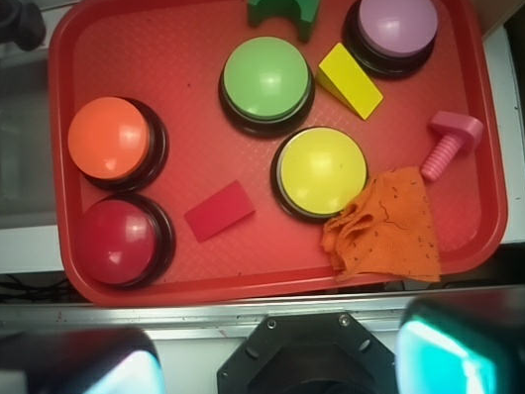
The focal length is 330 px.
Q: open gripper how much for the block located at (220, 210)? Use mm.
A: 32 mm.
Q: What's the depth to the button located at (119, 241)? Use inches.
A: 10.4 in.
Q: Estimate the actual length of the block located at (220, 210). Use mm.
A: 61 mm.
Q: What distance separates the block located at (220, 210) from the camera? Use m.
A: 0.294 m.
